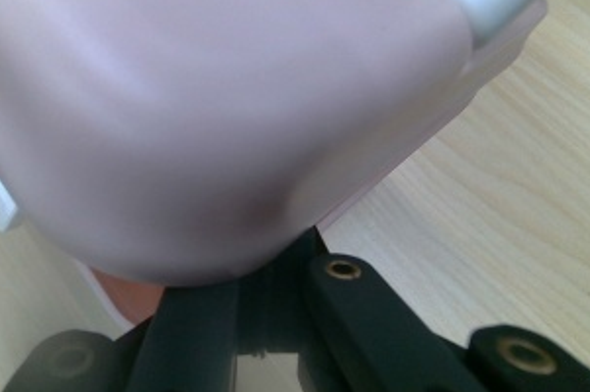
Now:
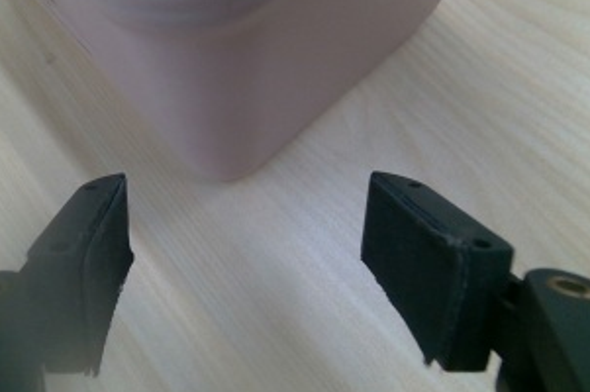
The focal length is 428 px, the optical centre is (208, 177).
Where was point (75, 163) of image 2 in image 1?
[103, 284]
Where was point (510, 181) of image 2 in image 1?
[432, 316]
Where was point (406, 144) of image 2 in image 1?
hidden
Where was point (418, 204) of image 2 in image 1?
on the gripper
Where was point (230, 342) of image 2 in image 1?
out of view
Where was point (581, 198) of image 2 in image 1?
hidden
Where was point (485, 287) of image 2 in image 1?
on the gripper
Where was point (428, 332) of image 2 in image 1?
on the gripper
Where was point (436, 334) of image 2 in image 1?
on the gripper
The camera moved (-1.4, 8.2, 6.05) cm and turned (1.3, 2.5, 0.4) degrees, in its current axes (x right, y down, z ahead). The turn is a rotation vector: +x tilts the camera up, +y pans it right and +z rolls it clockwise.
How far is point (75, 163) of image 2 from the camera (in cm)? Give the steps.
In image 1: (103, 284)
Lens distortion: small
Corrected for the turn = (103, 284) rotated by (-1.3, -2.5, -0.4) degrees = (83, 297)
Shift in y = 297 − 163 = 134 px
Pixels from centre = 297 − 177 = 120 px
Depth = (focal length × move down − pixels from centre × move ahead) / shift = (428 × 8.2 − 120 × 6.05) / 134 = (3509.6 − 726) / 134 = 2783.6 / 134 = 20.8 cm
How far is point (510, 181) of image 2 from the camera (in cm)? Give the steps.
In image 1: (432, 316)
Lens distortion: small
Corrected for the turn = (432, 316) rotated by (-1.3, -2.5, -0.4) degrees = (411, 322)
Shift in y = 322 − 181 = 141 px
Pixels from centre = 322 − 177 = 145 px
Depth = (focal length × move down − pixels from centre × move ahead) / shift = (428 × 8.2 − 145 × 6.05) / 141 = (3509.6 − 877.25) / 141 = 2632.35 / 141 = 18.7 cm
